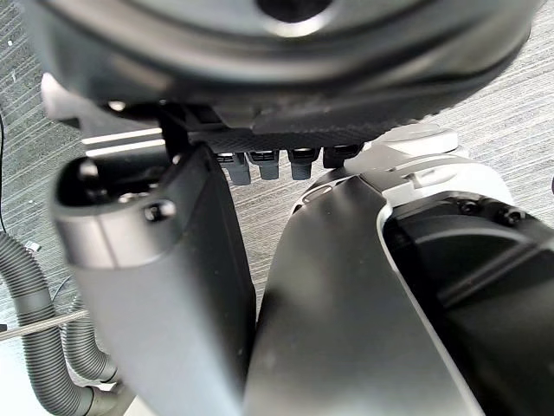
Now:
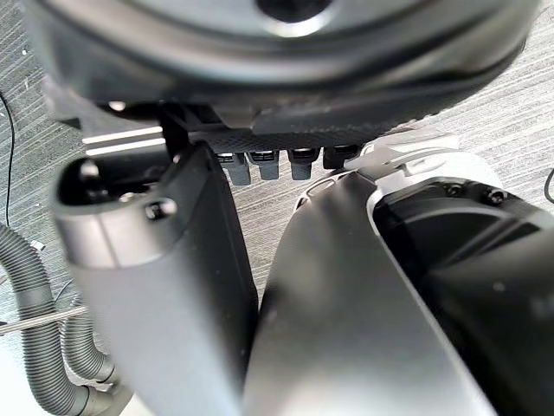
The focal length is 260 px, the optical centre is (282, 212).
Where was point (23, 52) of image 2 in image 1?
[9, 43]
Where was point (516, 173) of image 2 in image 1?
[517, 166]
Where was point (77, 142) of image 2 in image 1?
[69, 137]
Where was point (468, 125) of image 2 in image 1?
[470, 116]
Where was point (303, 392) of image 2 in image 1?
out of view
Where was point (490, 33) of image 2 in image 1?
on the gripper
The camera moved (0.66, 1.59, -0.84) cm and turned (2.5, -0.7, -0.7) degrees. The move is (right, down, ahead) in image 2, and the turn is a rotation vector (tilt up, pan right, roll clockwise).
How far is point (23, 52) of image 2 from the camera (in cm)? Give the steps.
In image 1: (9, 43)
Lens distortion: too large to triangulate
Estimated depth ~ 70.5 cm
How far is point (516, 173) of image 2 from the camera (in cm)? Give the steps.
In image 1: (517, 166)
Lens distortion: small
With the camera's turn undone = (517, 166) rotated by (-2.5, 0.7, 0.7) degrees = (522, 180)
Disparity in y = 180 - 173 = 7 px, too small to triangulate
Estimated depth ~ 60.9 cm
